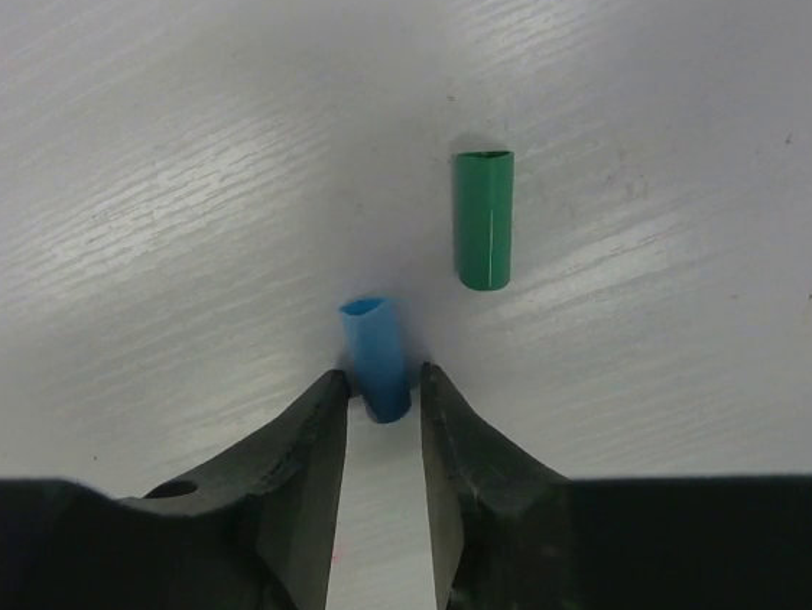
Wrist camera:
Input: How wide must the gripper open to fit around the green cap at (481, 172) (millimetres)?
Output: 12 mm
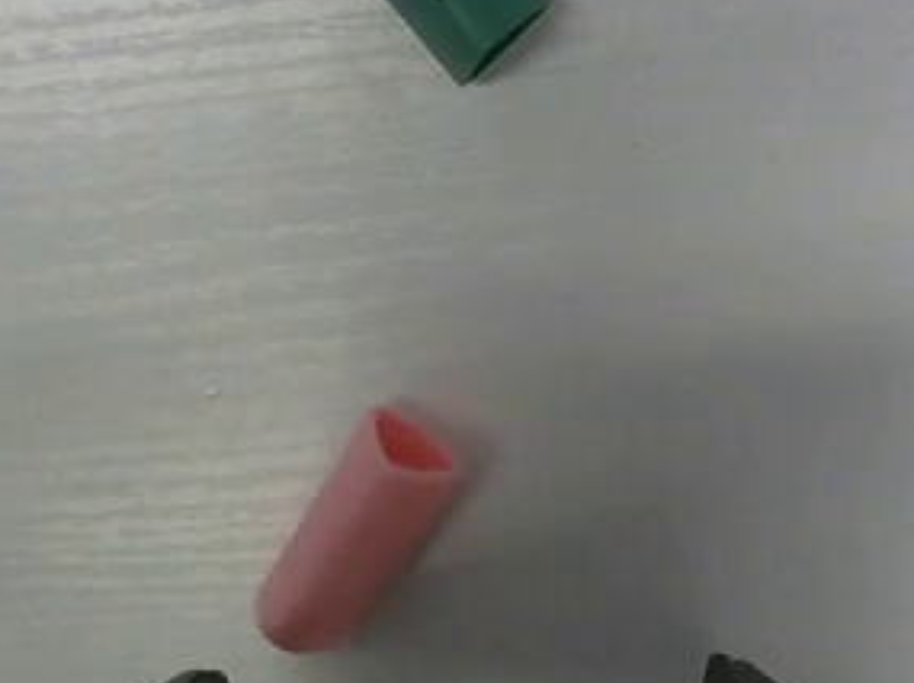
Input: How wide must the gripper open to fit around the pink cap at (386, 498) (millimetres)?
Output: 13 mm
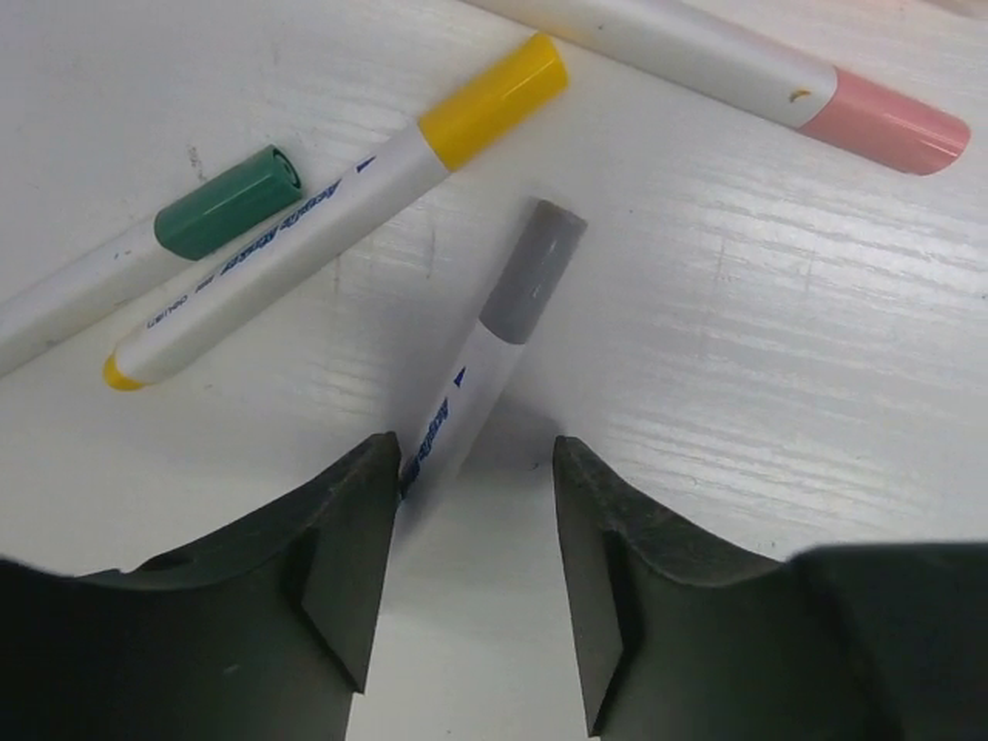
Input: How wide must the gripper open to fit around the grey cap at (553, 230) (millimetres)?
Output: 12 mm
